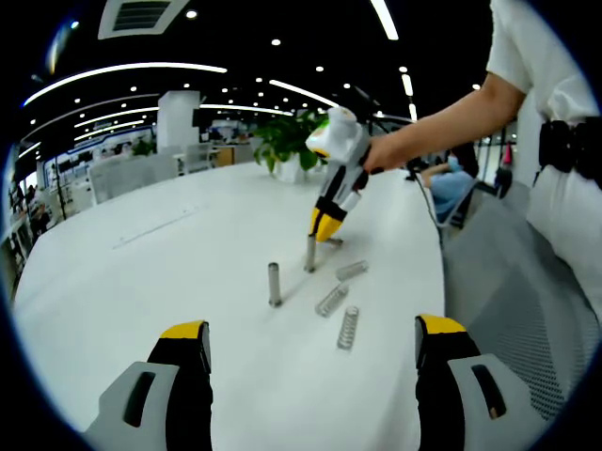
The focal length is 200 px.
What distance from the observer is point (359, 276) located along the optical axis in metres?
0.285

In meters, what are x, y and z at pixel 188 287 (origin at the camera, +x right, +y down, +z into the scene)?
(-0.167, 0.081, 0.231)

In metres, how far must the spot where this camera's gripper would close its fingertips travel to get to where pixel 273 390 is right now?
0.090

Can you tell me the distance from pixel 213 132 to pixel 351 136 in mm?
6300

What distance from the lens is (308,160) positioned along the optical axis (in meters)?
0.717

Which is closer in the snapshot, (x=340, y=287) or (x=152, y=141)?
(x=340, y=287)

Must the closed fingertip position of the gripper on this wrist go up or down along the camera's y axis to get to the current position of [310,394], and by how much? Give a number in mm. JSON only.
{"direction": "down", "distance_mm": 84}

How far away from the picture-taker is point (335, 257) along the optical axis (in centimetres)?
32.7

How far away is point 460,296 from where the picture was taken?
232 millimetres

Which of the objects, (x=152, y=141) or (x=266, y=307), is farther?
(x=152, y=141)

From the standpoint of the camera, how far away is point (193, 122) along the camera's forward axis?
2.833m

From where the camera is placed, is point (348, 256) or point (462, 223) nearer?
point (348, 256)

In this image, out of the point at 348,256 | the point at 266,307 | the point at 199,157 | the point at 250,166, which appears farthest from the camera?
the point at 199,157

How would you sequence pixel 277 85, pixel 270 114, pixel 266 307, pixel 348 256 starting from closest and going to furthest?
pixel 266 307 < pixel 348 256 < pixel 277 85 < pixel 270 114

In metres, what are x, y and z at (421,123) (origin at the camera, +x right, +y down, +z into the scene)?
(0.169, -0.159, 0.234)

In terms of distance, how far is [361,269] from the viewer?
11.59 inches

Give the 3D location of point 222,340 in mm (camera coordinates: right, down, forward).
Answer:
(-91, 116, 171)

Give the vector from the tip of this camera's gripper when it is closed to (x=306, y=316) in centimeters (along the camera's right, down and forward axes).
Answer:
(-0.7, 4.2, 10.0)

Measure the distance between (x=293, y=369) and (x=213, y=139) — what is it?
6.386 m

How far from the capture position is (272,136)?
0.735 metres

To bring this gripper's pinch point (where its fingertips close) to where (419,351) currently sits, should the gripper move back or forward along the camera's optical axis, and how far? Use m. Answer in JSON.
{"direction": "back", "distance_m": 0.043}

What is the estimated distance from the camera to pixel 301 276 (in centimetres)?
28.1

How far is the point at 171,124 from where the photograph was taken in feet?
12.525

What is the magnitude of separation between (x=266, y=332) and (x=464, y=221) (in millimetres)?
3138

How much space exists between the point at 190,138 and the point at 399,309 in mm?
6069

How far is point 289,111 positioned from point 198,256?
627.7cm

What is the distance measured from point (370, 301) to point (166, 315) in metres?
0.260
